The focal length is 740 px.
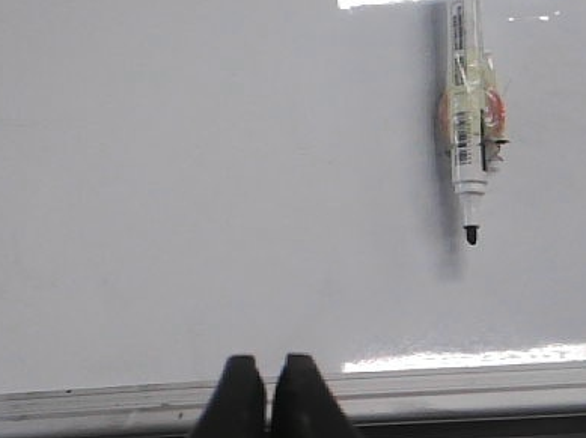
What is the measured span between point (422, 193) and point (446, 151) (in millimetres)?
22

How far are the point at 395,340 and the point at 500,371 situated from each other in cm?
4.6

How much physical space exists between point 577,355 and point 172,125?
208 mm

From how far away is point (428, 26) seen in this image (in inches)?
14.21

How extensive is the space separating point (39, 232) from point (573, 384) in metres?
0.24

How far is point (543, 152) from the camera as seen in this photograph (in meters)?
0.35

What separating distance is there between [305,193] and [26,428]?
0.16 meters

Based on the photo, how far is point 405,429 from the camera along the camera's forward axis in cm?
32.1

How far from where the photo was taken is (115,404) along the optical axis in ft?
1.04

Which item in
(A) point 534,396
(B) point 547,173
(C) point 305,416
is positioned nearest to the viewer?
(C) point 305,416

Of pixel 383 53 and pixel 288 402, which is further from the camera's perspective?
pixel 383 53

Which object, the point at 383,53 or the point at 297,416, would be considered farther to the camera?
the point at 383,53

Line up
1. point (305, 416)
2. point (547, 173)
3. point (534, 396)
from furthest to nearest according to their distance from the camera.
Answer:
point (547, 173) > point (534, 396) > point (305, 416)

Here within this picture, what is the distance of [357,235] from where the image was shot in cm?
33.7

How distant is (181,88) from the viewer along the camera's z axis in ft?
1.16

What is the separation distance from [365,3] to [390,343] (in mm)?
164

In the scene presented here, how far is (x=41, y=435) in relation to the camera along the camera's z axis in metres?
0.31

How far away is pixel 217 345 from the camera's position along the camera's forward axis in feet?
1.07

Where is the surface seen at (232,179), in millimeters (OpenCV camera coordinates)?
(-28, -18, 343)

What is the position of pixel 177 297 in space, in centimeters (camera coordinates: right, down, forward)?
(-5.2, 3.5, 33.0)

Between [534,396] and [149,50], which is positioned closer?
[534,396]

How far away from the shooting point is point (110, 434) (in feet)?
1.03

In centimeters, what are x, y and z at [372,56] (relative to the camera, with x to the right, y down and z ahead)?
(3.8, -7.8, 35.7)
